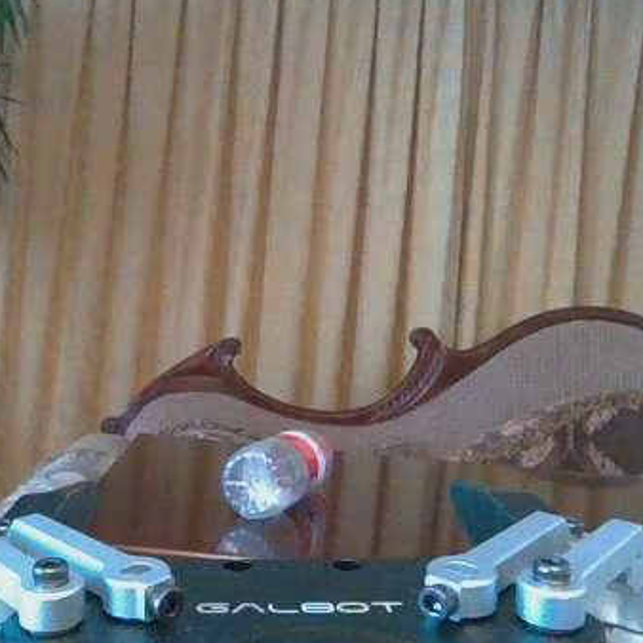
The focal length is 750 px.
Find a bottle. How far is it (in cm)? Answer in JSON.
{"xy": [278, 468], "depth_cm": 63.9}
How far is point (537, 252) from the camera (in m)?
2.71
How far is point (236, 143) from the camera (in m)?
2.67
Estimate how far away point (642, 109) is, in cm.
270.5
